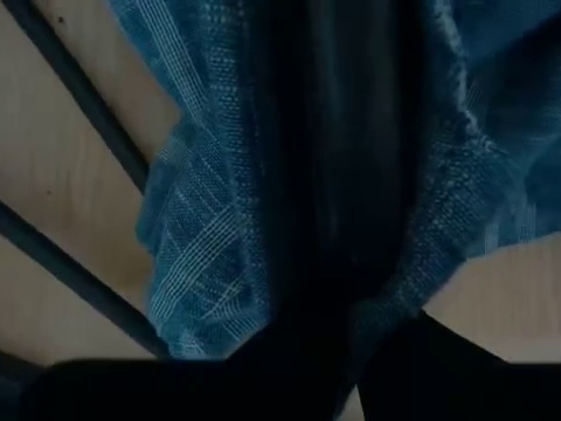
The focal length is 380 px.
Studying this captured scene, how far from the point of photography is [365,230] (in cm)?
8.7

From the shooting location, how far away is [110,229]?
0.178 metres

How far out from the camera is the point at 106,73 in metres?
0.175

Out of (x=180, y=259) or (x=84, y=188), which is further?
(x=84, y=188)

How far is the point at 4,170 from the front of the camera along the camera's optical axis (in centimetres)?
17.8

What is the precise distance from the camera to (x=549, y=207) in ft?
0.454

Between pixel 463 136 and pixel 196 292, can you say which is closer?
pixel 463 136

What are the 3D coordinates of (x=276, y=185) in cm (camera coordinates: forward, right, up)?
(9.0, -0.1, 0.6)

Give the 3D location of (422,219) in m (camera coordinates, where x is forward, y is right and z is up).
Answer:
(0.079, 0.030, -0.002)

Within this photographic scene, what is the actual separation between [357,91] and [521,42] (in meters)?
0.077

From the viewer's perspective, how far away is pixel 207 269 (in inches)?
4.45

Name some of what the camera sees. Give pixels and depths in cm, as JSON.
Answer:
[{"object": "blue-grey weave", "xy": [205, 257], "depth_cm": 11.2}]

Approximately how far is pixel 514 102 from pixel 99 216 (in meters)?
0.175

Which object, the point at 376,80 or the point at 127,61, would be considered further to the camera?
the point at 127,61

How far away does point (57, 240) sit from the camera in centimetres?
17.9

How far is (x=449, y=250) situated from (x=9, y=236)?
177mm

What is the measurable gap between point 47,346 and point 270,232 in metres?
0.152

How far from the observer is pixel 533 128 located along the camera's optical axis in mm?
122
